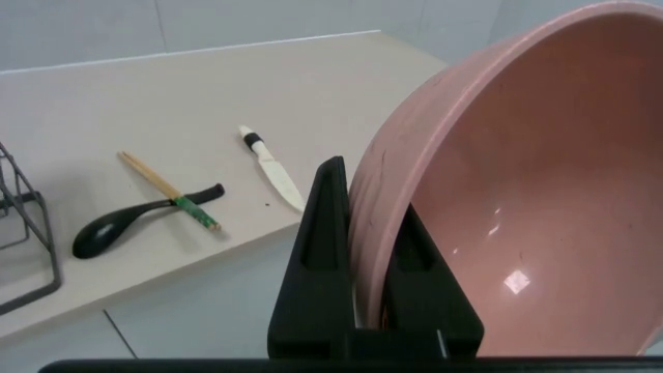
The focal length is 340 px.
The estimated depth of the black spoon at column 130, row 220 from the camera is 37.1 centimeters.
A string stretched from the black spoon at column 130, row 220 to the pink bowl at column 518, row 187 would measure 37.7 centimeters.
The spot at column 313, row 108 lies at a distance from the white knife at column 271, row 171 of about 20.9 centimeters.
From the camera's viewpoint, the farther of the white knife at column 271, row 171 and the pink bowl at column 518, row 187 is the white knife.
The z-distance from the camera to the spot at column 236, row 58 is 71.6 centimeters.
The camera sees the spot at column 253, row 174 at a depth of 46.4 centimeters.
